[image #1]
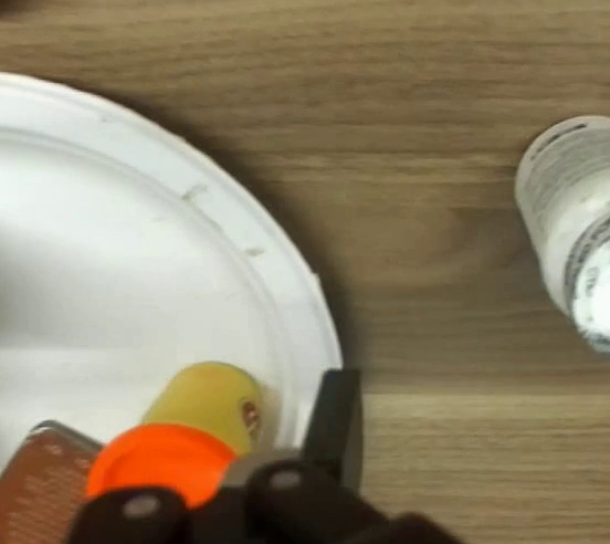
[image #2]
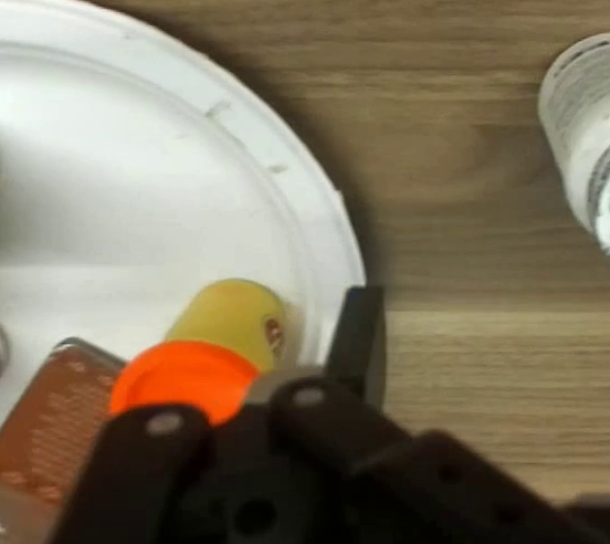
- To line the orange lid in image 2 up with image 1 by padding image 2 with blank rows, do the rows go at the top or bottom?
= top
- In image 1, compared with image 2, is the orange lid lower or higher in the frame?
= lower
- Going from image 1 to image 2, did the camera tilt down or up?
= down
